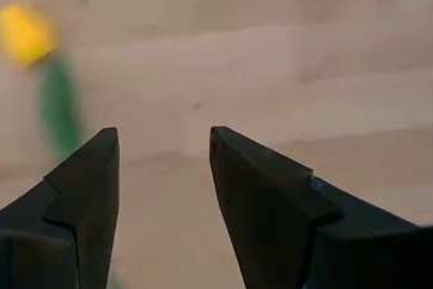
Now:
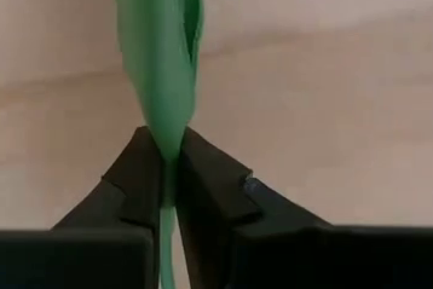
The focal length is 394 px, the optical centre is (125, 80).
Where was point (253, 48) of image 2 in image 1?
[171, 161]
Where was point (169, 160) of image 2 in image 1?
on the gripper
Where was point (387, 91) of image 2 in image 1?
hidden
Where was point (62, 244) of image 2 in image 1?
on the gripper
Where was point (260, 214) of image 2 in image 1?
on the gripper
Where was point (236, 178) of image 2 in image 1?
on the gripper
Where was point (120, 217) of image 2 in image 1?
on the gripper
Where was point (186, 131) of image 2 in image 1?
on the gripper
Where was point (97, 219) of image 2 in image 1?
on the gripper
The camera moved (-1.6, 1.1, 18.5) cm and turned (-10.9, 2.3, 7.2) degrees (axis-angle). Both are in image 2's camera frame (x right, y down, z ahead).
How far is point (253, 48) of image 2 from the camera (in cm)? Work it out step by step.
In image 1: (171, 161)
Lens distortion: small
Without the rotation = (171, 161) rotated by (10.9, -2.3, -7.2) degrees = (159, 80)
Disparity in x = 159 - 253 = -94 px
Pixels from centre = 159 - 125 = 34 px
Depth = (focal length * move right - pixels from centre * move ahead) / disparity = (394 * (-1.6) - 34 * 18.5) / (-94) = (-630.4 - 629) / (-94) = -1259.4 / (-94) = 13.4 cm
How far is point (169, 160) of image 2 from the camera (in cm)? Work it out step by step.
In image 1: it moves with the camera, so can't triangulate
Depth: about 9.2 cm
